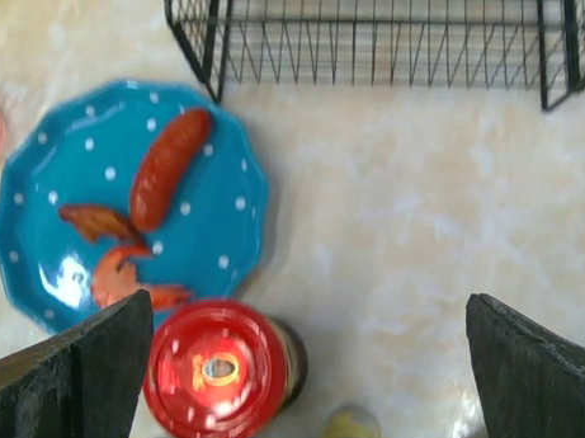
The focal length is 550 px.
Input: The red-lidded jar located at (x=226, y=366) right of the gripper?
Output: No.
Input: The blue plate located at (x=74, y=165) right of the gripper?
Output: No.
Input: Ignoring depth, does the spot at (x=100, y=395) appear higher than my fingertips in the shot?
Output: No.
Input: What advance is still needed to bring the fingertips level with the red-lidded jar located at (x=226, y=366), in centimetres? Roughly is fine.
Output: Approximately 3 cm.
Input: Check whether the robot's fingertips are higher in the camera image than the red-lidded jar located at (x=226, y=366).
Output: Yes.
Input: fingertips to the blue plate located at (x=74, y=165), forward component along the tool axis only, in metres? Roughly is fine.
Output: Approximately 0.22 m.
